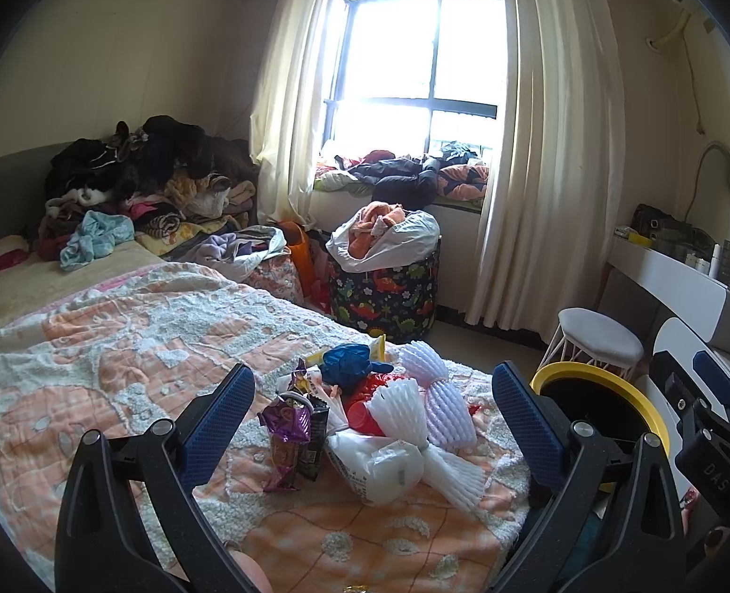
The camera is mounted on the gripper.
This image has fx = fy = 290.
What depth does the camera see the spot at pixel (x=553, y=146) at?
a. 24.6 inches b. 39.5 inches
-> b
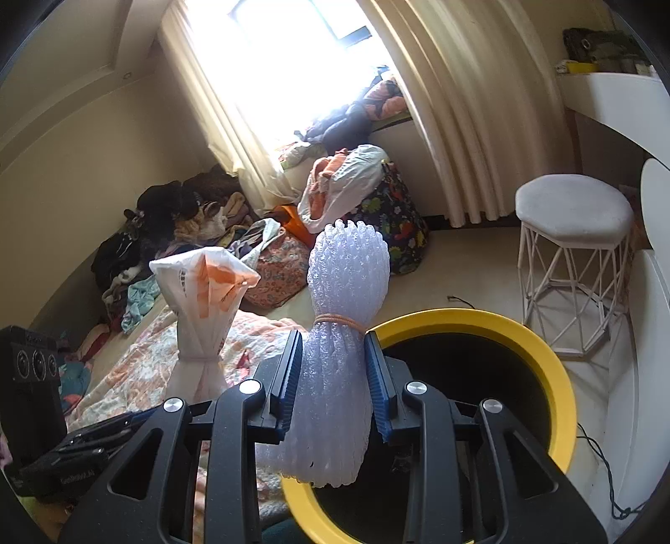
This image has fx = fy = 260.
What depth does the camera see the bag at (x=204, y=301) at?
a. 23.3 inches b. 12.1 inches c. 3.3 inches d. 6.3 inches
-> d
